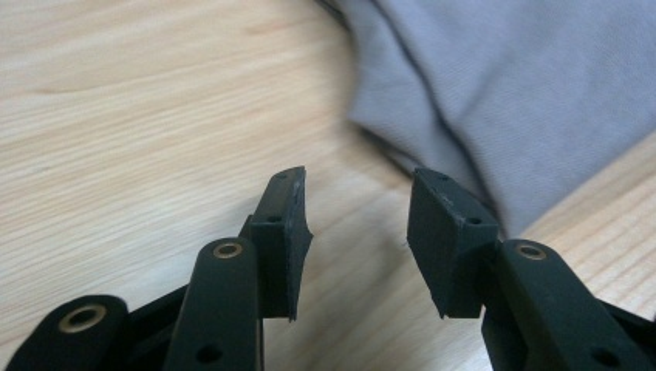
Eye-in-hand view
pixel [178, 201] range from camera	4.7 in.
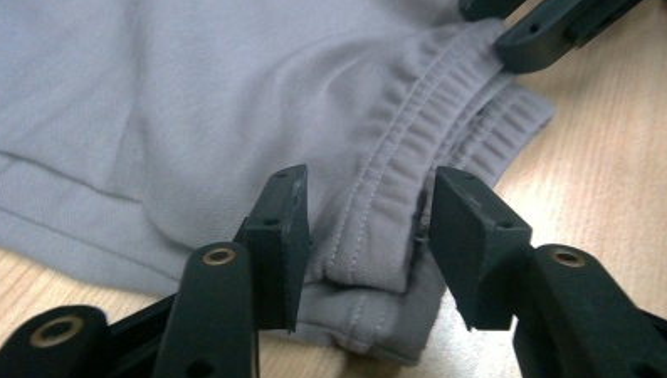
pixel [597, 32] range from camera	4.6 in.
